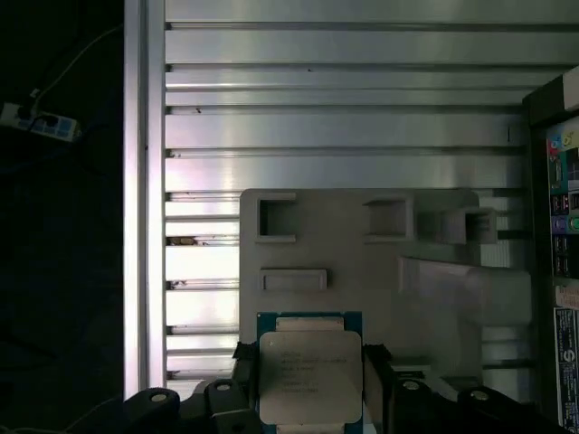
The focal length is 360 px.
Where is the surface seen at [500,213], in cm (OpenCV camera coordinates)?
(19.8, -0.7, 33.2)

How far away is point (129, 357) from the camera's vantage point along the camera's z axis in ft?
1.03

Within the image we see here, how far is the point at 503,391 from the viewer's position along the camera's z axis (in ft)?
1.07

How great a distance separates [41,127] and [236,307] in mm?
1152

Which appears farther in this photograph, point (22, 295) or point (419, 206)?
point (22, 295)

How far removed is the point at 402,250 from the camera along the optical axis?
321mm

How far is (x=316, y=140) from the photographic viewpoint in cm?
32.9

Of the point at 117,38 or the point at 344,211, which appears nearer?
the point at 344,211

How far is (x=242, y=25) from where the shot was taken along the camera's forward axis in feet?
1.09

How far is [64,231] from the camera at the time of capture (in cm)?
111.3

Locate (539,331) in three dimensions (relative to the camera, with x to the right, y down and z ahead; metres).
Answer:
(0.220, 0.097, 0.310)

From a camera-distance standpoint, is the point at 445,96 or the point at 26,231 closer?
the point at 445,96

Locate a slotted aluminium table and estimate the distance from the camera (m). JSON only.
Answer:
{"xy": [344, 127], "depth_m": 0.330}

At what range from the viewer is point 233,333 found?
0.32 metres

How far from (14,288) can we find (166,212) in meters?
1.10

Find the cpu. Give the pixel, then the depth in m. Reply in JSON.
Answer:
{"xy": [309, 363], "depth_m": 0.143}

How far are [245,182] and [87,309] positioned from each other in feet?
3.39

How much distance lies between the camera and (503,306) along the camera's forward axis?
0.18 metres

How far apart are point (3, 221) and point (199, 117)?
3.696 feet
